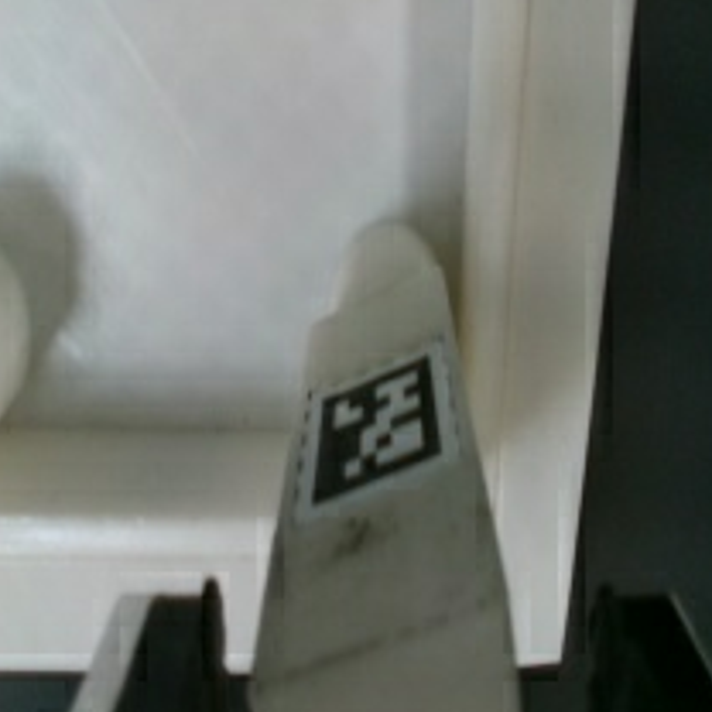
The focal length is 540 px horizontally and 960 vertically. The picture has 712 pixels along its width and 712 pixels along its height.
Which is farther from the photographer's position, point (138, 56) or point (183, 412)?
point (183, 412)

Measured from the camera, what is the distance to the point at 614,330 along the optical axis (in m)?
0.150

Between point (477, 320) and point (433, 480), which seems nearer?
point (433, 480)

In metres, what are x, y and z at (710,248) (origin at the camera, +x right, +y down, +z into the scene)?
(0.096, -0.016, 0.144)

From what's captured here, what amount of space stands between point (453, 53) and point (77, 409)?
0.380 ft

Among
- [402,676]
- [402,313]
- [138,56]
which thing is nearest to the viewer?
[402,676]

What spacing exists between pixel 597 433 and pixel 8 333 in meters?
0.160

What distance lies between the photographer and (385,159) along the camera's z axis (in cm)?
13.7

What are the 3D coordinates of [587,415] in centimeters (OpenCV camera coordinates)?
(5.3, 0.8, 12.3)

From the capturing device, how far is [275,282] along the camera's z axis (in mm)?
145

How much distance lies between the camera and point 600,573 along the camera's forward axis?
16.8 cm

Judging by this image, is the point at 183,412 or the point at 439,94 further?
the point at 183,412

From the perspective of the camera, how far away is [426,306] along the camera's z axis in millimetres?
109

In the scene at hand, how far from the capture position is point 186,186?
0.458 feet

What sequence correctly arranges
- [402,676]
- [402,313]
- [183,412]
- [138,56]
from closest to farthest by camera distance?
[402,676], [402,313], [138,56], [183,412]

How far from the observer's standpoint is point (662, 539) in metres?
0.166

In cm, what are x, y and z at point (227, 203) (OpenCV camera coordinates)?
(-3.3, -2.2, 14.0)

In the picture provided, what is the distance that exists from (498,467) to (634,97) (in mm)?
64

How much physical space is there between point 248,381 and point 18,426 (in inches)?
2.56

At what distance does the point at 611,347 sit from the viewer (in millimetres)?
151

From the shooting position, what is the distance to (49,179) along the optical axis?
0.459ft

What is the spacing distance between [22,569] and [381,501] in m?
0.108

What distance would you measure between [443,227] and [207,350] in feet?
0.219
